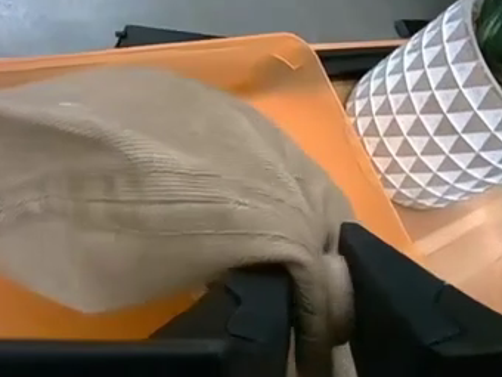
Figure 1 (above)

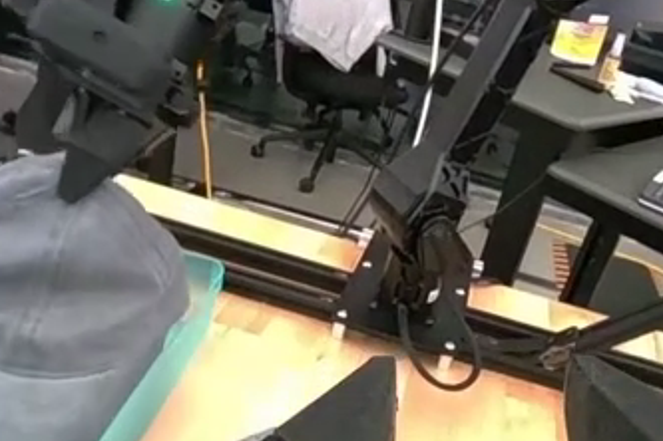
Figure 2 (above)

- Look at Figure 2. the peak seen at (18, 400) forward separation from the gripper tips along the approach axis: 25 centimeters
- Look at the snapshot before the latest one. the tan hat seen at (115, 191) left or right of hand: left
